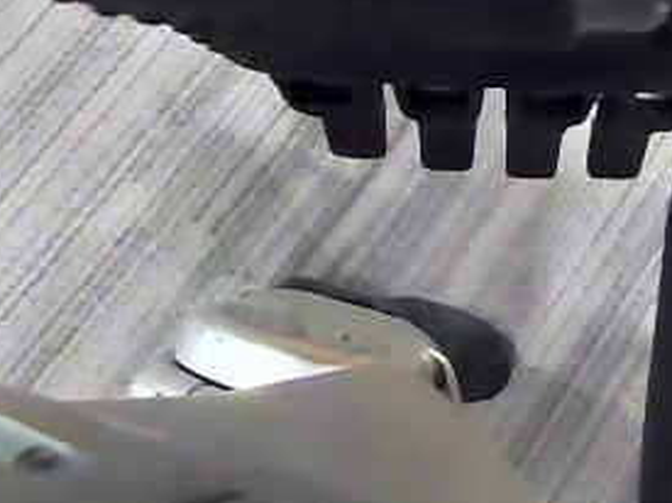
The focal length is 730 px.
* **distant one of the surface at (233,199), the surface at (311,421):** The surface at (233,199).
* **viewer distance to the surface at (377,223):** 59.9 cm.
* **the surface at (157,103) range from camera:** 61.7 cm.
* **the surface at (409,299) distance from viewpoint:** 59.1 cm.
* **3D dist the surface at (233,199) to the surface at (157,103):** 9.5 cm.
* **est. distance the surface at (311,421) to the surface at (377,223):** 44.5 cm.
